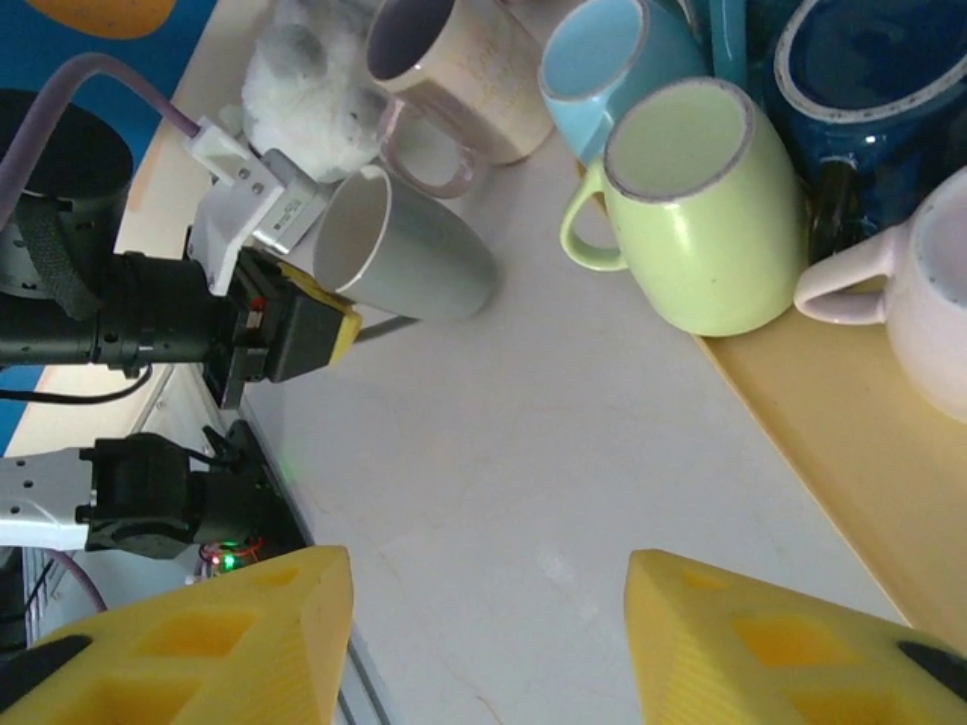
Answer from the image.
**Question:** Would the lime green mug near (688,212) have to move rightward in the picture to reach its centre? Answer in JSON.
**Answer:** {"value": "no"}

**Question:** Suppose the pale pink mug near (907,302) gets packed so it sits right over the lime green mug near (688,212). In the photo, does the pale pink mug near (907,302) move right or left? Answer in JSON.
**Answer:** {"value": "left"}

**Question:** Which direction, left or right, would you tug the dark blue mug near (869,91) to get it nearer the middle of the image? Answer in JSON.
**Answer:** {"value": "left"}

